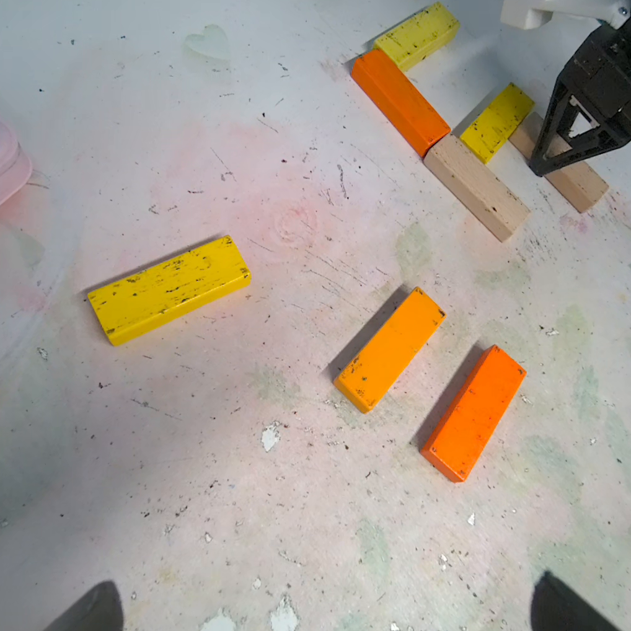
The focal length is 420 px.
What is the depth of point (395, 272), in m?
0.297
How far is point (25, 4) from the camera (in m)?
0.291
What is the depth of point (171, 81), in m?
0.299
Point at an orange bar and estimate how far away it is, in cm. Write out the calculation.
Position in the image: (383, 81)
Endpoints: (361, 56), (435, 143)
Span in the image = √((435 − 361)² + (143 − 56)²) = 114 px
Actual span ≈ 8.7 cm
Depth = focal length × actual span ÷ span in the image = 420 × 8.7 ÷ 114 = 32.1 cm
